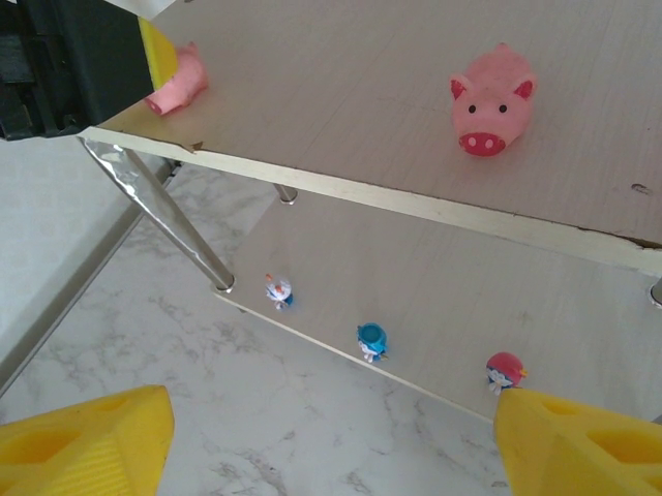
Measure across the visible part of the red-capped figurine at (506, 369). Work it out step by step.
True size ≈ 3.3 cm
Edges: (487, 378), (521, 363)
Size in the image = √((521 − 487)² + (378 − 363)²) = 37 px
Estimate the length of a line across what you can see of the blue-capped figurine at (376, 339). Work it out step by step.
True size ≈ 2.7 cm
Edges: (360, 345), (386, 337)
Size in the image = √((386 − 360)² + (345 − 337)²) = 27 px
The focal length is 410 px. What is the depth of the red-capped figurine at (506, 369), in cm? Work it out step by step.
Distance from the camera = focal length × true size ÷ size in the image = 410 × 3.3 ÷ 37 = 36.6 cm
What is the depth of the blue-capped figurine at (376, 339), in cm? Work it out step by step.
Distance from the camera = focal length × true size ÷ size in the image = 410 × 2.7 ÷ 27 = 41.0 cm
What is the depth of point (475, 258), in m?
0.465
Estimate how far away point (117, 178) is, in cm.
37.9
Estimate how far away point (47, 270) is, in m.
0.716
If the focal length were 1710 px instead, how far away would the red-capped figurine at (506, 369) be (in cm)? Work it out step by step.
Distance from the camera = focal length × true size ÷ size in the image = 1710 × 3.3 ÷ 37 = 152.5 cm
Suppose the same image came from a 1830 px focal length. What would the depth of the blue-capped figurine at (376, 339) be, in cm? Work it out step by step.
Distance from the camera = focal length × true size ÷ size in the image = 1830 × 2.7 ÷ 27 = 183.0 cm
